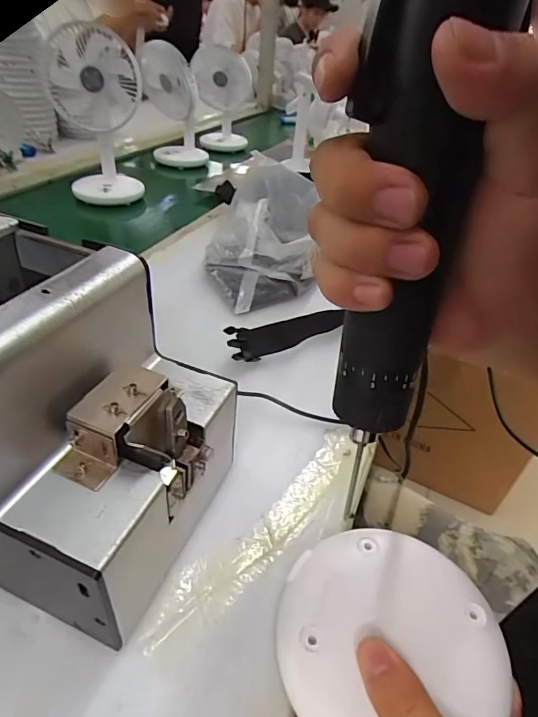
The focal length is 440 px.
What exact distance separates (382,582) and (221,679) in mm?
91

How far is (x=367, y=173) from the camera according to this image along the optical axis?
0.138 metres

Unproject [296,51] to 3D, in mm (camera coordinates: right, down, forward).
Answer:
(108, -1192, 1718)

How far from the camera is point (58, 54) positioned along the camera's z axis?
62.1 cm

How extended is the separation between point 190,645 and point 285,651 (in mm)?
48

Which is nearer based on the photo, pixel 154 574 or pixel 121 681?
pixel 121 681

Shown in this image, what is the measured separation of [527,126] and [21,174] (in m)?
0.908

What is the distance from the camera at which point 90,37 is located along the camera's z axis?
62.6 centimetres

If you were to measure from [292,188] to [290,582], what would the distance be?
0.396 meters

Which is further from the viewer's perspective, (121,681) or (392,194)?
(121,681)

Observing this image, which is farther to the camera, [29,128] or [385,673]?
[29,128]

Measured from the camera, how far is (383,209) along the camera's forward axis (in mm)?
139

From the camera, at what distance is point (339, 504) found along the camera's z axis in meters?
0.285

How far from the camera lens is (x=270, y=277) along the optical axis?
47.0 centimetres

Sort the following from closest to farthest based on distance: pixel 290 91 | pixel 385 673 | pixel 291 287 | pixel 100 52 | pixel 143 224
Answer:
pixel 385 673, pixel 291 287, pixel 100 52, pixel 143 224, pixel 290 91

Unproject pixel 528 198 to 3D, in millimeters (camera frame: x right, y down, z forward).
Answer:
(81, -50, 138)

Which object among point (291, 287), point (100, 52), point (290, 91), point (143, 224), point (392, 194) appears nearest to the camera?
point (392, 194)

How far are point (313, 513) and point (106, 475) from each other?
0.446ft

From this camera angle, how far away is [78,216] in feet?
2.479

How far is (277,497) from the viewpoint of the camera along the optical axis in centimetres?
29.2

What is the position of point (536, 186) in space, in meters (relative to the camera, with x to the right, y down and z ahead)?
(0.082, -0.052, 0.135)

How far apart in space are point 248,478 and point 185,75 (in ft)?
2.685

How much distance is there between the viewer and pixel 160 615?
22.7 centimetres
